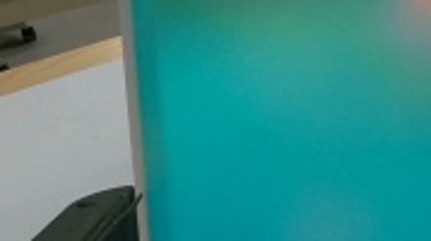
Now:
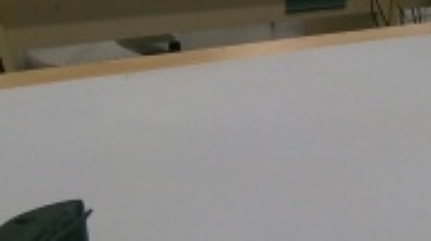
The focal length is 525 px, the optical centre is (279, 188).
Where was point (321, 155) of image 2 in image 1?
out of view
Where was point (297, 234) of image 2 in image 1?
out of view
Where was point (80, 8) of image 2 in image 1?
out of view
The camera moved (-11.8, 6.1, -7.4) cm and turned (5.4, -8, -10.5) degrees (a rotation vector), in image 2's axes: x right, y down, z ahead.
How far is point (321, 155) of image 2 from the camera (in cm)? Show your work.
Match in image 1: out of view, so can't triangulate
Depth by eye: about 32.4 cm
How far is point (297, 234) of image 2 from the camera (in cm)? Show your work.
Match in image 1: out of view, so can't triangulate
Depth by eye: about 25.8 cm
